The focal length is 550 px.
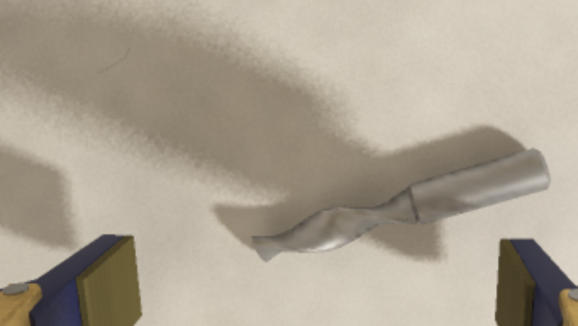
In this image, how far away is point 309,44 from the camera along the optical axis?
150 mm

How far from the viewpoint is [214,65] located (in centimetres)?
15.6

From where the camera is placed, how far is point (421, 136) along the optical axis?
15.0 centimetres

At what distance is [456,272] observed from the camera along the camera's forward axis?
15.6cm

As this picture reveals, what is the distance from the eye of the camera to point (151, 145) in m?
0.16

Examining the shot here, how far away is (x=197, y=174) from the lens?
6.46 inches

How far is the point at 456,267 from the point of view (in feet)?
0.51
